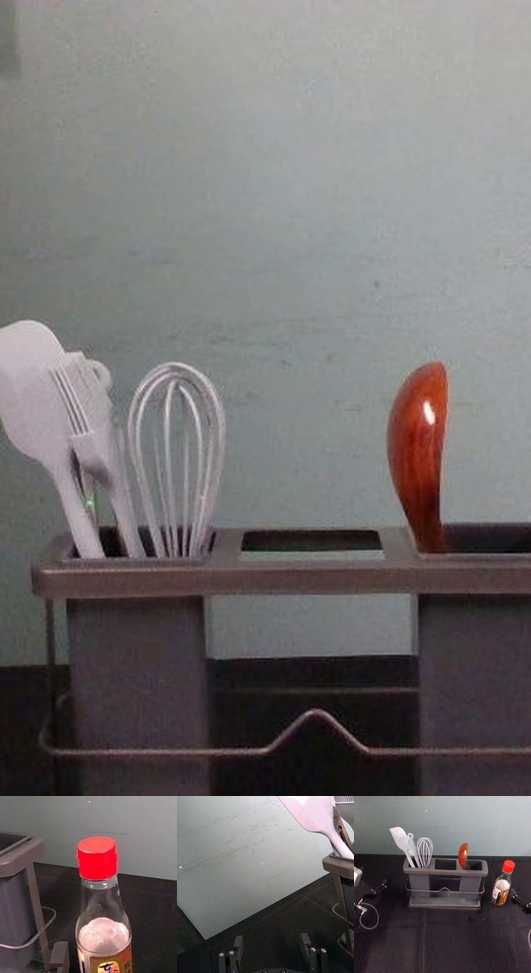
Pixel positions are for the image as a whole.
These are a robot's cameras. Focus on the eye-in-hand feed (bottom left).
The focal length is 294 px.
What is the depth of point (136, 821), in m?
0.816
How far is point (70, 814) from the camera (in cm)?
87.8
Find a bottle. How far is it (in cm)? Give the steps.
Location: (106, 960)
Endpoints: (76, 927), (129, 922)
Size in the image = sqrt((129 - 76)**2 + (927 - 922)**2) = 53 px
Actual size ~ 4.4 cm
Depth = focal length * actual size / size in the image = 294 * 4.4 / 53 = 24.4 cm
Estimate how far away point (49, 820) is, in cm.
91.3
